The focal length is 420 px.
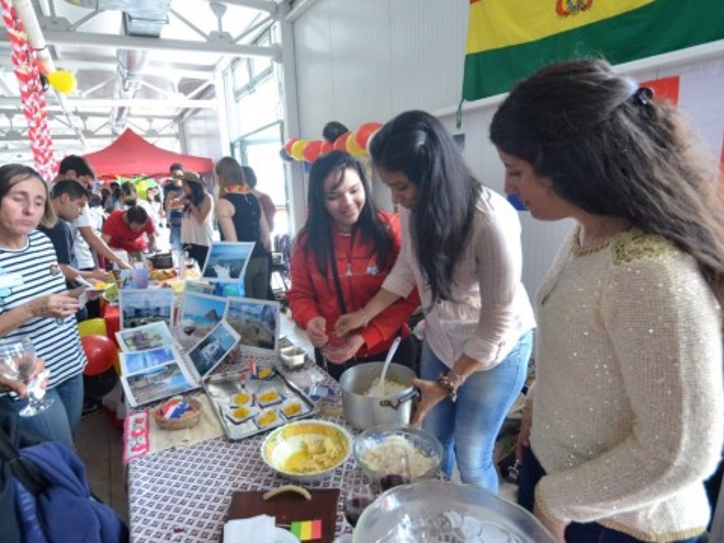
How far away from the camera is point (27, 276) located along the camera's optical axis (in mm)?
1373

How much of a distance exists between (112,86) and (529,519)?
11.1m

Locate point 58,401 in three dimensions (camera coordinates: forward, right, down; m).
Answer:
(1.42, -1.09, 0.46)

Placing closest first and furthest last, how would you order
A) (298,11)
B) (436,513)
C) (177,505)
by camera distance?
(436,513)
(177,505)
(298,11)

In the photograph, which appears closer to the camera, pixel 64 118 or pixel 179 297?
pixel 179 297

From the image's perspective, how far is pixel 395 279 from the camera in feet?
4.96

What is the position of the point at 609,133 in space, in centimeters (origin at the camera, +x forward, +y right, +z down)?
(67, 37, -21)

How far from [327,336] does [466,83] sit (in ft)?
6.91

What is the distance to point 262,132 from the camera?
7452 mm

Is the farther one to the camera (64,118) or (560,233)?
(64,118)

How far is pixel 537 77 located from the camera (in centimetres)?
76

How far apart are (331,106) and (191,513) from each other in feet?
15.3

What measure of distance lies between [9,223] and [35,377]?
1.97 feet

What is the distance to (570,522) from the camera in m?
0.82

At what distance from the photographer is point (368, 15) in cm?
392

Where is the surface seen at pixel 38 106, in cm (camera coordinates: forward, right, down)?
(356, -290, -148)

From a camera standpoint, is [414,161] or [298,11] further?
[298,11]

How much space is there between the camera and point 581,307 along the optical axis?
74cm

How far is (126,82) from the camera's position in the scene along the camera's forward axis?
6.75 meters

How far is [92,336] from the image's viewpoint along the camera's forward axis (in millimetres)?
2372

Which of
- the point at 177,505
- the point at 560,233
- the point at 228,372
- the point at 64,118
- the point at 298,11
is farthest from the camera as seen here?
the point at 64,118

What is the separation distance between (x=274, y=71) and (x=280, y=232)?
2.69 meters

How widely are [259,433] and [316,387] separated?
29cm
